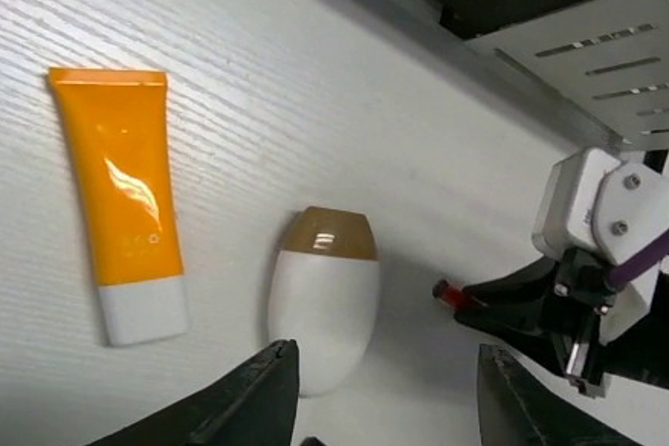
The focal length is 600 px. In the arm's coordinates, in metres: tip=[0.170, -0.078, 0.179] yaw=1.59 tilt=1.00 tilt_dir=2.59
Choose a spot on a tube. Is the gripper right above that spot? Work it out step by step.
Tube: pixel (115, 110)
Where the gripper would land: (177, 300)
Error right in the image ≈ -0.021 m
Error up in the image ≈ 0.081 m
Image right, in the arm's axes = (cos(yaw), sin(yaw)) = (cos(1.59), sin(1.59)) = (-0.019, 1.000)
Image up, in the arm's axes = (-sin(yaw), cos(yaw)) = (-1.000, -0.019)
Move = error right × image right + error up × image up = -0.021 × (-0.019, 1.000) + 0.081 × (-1.000, -0.019) = (-0.081, -0.023) m
Goal = tip + move = (0.170, -0.078) + (-0.081, -0.023) = (0.089, -0.101) m
Length of the move = √((-0.081)² + (-0.023)²) = 0.084 m
Lined up (within 0.02 m)? 0.084 ≥ 0.02, so no
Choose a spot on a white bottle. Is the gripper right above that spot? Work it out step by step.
White bottle: pixel (324, 290)
Where the gripper would land: (177, 300)
Error right in the image ≈ 0.071 m
Error up in the image ≈ 0.001 m
Image right, in the arm's axes = (cos(yaw), sin(yaw)) = (cos(1.59), sin(1.59)) = (-0.019, 1.000)
Image up, in the arm's axes = (-sin(yaw), cos(yaw)) = (-1.000, -0.019)
Move = error right × image right + error up × image up = 0.071 × (-0.019, 1.000) + 0.001 × (-1.000, -0.019) = (-0.002, 0.071) m
Goal = tip + move = (0.170, -0.078) + (-0.002, 0.071) = (0.168, -0.007) m
Length of the move = √((-0.002)² + 0.071²) = 0.071 m
Lined up (within 0.02 m)? 0.071 ≥ 0.02, so no
